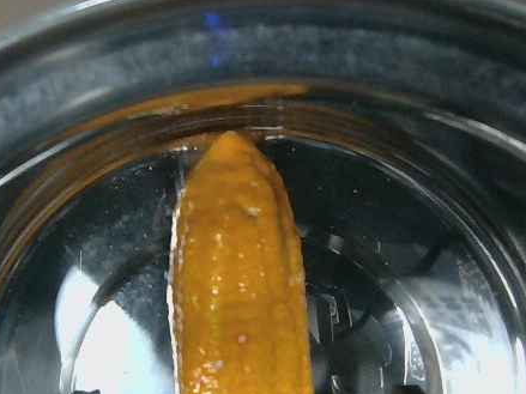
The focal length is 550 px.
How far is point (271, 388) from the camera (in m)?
0.160
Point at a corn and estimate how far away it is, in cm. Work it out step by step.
Position in the image: (236, 294)
Edges: (171, 319), (305, 311)
Apparent size = √((305 − 171)² + (319 − 311)²) = 134 px
Real size ≈ 4.0 cm
Depth = focal length × real size / apparent size = 550 × 4.0 / 134 = 16.4 cm
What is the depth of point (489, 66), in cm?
10.4
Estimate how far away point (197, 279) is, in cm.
16.1
